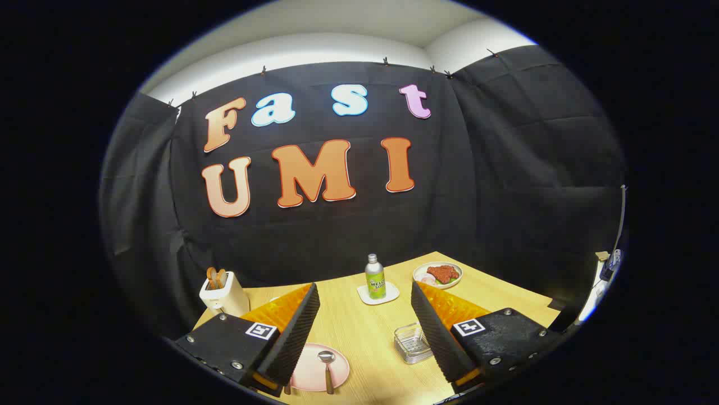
Camera-to-wooden table seen at x=364, y=332 range? 400 mm
Camera-to-spot at x=411, y=316 range? 441 mm
Camera-to-spot at x=332, y=171 range? 783 mm
Camera-to-spot at x=452, y=255 range? 971 mm
Camera-to-spot at x=401, y=97 range? 845 mm
Camera-to-spot at x=249, y=101 range? 651 mm
What's the distance to the spot at x=275, y=152 from the camera position? 718 mm
Determine the distance from the spot at x=249, y=101 to the wooden table seen at x=364, y=332. 1219 mm
